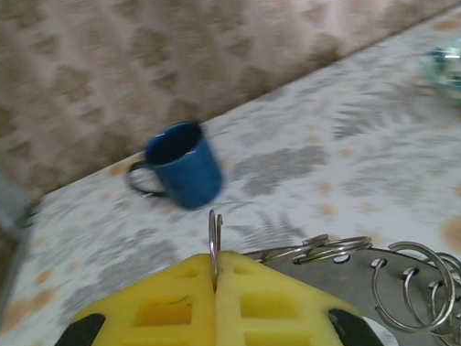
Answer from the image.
> For the next grasp on the blue mug near (189, 157), shift left or shift right?
My answer: left.
> How far in front of the end effector tip, along its axis, is the blue mug near (189, 157)? [centimeters] A rough figure will do.
30 cm forward.
